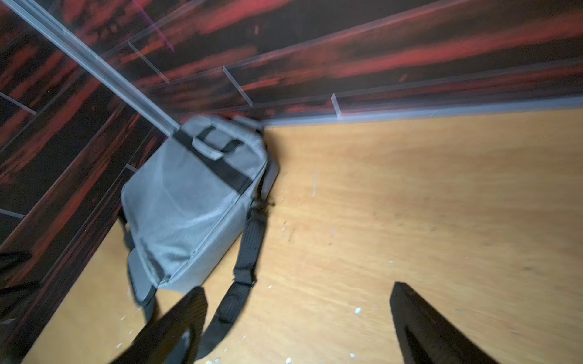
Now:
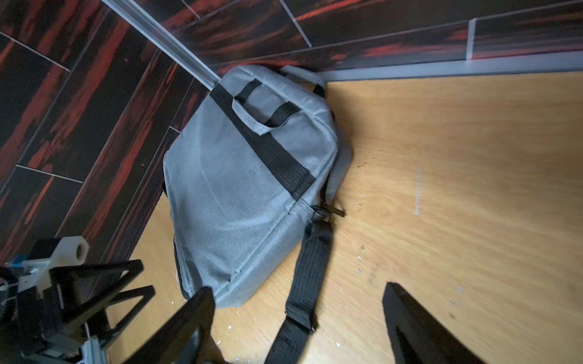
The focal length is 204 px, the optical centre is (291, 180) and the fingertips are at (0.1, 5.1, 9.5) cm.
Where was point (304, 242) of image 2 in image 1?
[246, 222]
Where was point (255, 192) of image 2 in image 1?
[211, 196]
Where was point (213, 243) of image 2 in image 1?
[174, 238]
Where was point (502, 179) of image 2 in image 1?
[350, 170]
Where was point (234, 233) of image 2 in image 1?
[193, 227]
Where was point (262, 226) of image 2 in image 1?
[216, 217]
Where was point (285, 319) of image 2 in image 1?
[232, 283]
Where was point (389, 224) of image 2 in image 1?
[300, 204]
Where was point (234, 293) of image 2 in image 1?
[192, 267]
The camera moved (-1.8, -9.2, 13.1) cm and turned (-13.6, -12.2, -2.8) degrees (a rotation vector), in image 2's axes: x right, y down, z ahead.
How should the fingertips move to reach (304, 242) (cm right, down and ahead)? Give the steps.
Same point in image 1: (246, 222)
Lens distortion: small
Without the rotation = (246, 222) rotated by (13.6, 12.2, 2.8) degrees = (290, 171)
Disparity in y = 171 - 242 = -71 px
Pixels from centre = 171 - 180 = -9 px
Depth = (focal length × move down - pixels from centre × move ahead) / disparity = (204 × (-9.2) - (-9) × 13.1) / (-71) = (-1876.8 - (-117.9)) / (-71) = -1758.9 / (-71) = 24.8 cm
Right of the camera ≈ 1.7 cm
Down from the camera ≈ 7.0 cm
From the fingertips = (right, down, depth) - fingertips = (1.7, 7.0, 24.8) - (0.1, 5.1, 9.5) = (1.6, 1.9, 15.3) cm
Would closing now pinch that exact spot? no
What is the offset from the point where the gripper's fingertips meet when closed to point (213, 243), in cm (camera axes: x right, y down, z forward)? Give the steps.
Same point in image 1: (174, 238)
Lens distortion: small
Without the rotation = (174, 238) rotated by (13.6, 12.2, 2.8) degrees = (228, 181)
Disparity in y = 181 - 243 = -62 px
Pixels from centre = 181 - 180 = 1 px
Depth = (focal length × move down - pixels from centre × move ahead) / disparity = (204 × (-9.2) - 1 × 13.1) / (-62) = (-1876.8 - 13.1) / (-62) = -1889.9 / (-62) = 30.5 cm
Right of the camera ≈ -11.7 cm
Down from the camera ≈ 8.7 cm
From the fingertips = (right, down, depth) - fingertips = (-11.7, 8.7, 30.5) - (0.1, 5.1, 9.5) = (-11.8, 3.6, 21.0) cm
Would closing now pinch that exact spot? no
